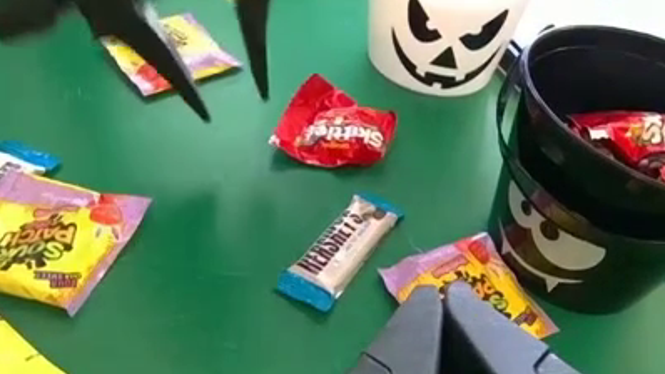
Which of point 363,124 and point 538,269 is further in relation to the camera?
point 363,124

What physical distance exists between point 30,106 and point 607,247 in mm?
366

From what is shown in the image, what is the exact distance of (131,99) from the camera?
400 mm

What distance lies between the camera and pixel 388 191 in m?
0.36

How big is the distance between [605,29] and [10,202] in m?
0.35

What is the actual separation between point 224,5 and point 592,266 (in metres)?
0.39

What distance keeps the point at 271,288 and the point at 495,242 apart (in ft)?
0.45

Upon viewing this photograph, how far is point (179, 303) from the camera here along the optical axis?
0.29 metres

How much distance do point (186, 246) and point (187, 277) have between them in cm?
2.2

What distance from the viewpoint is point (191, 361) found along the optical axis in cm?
26.4

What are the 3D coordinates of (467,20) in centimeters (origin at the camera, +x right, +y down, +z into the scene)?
(9.7, -11.9, 38.8)

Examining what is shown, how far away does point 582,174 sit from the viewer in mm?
234

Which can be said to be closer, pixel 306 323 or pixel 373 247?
pixel 306 323

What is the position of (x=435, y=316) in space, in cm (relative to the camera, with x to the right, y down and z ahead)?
(1.7, 2.1, 8.5)

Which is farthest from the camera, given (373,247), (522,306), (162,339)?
(373,247)

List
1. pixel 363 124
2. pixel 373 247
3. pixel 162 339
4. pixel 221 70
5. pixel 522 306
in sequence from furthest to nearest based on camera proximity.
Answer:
pixel 221 70 → pixel 363 124 → pixel 373 247 → pixel 522 306 → pixel 162 339

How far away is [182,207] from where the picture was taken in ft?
1.09

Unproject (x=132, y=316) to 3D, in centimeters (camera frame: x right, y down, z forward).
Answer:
(-9.8, 6.5, 27.9)

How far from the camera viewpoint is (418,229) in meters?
0.34

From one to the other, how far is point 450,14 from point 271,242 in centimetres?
20.6

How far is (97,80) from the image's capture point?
0.41 m

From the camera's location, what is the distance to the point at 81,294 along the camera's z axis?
0.918 ft

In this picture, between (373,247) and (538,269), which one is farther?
(373,247)
